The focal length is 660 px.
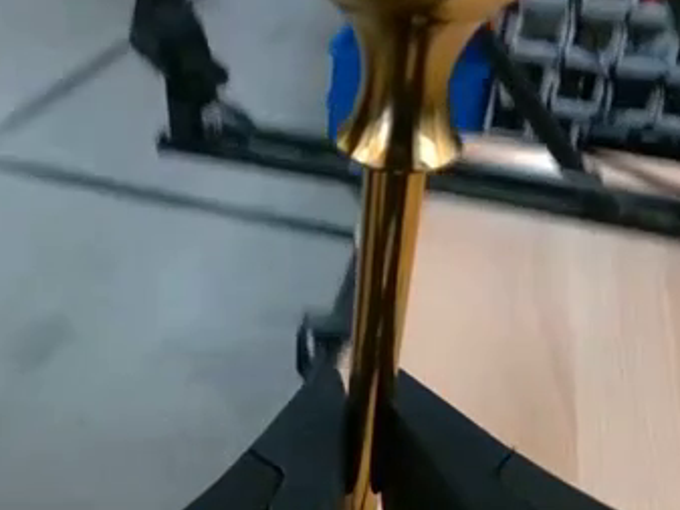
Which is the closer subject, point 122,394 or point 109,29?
point 122,394

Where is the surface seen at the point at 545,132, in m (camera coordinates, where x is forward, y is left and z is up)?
(0.660, -0.199, 0.119)

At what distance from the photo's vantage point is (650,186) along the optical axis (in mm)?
766

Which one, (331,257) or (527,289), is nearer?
(527,289)

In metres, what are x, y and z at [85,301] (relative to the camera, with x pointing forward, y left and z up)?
(1.730, 0.696, -0.127)

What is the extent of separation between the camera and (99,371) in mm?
1532

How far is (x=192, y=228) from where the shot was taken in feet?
6.711

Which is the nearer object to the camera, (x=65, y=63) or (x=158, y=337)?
(x=158, y=337)

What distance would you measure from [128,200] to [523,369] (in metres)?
1.984

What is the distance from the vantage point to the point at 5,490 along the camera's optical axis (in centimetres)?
125.3

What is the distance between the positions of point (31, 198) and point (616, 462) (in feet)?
7.043

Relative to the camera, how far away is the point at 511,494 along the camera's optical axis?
0.064 meters

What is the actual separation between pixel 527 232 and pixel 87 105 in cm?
257.0

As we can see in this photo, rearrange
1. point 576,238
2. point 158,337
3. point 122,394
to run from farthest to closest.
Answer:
point 158,337 > point 122,394 > point 576,238

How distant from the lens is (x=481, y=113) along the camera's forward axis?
2.263 m

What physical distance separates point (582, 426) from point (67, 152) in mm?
2359

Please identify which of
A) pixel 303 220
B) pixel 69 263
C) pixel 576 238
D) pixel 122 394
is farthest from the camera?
pixel 303 220

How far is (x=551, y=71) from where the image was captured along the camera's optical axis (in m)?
2.188

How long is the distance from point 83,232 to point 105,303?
34.8 centimetres

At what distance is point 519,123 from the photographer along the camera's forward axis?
2312 millimetres

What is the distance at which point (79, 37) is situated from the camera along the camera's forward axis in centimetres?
321.0

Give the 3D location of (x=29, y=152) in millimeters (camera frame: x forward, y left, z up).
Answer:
(2314, 1136, 375)

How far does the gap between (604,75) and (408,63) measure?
230.2 centimetres
